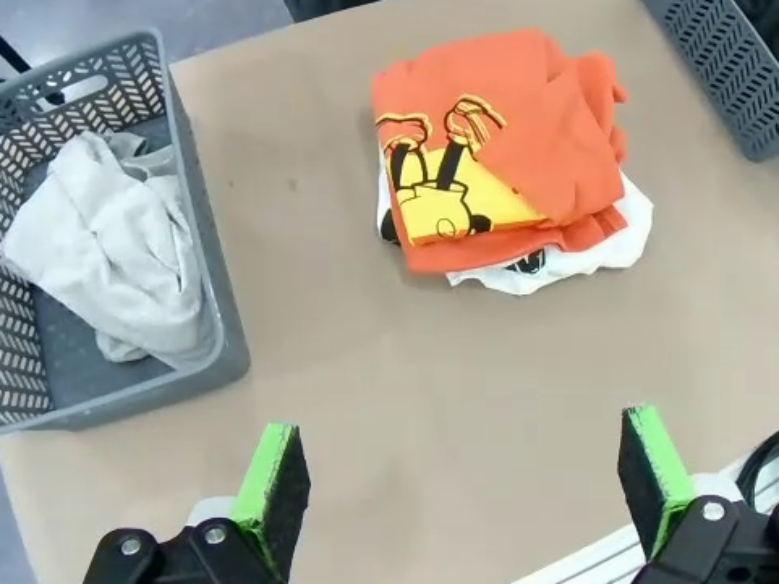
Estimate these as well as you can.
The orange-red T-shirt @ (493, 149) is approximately 21 cm in width.
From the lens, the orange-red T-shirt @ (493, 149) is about 47 cm away.
